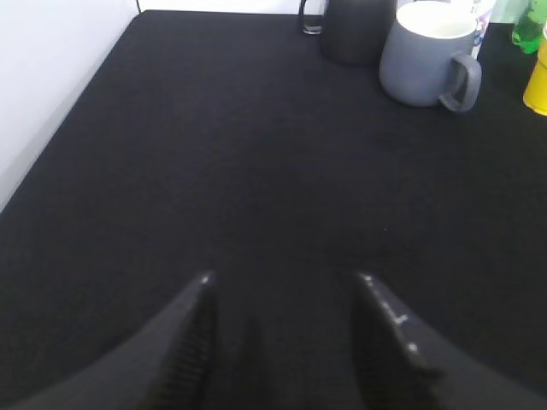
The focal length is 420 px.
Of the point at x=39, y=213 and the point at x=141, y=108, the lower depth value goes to the point at x=39, y=213.
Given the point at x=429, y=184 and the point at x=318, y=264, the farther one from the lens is the point at x=429, y=184.
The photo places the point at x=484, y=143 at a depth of 40 cm.
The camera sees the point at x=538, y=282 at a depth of 30 cm.
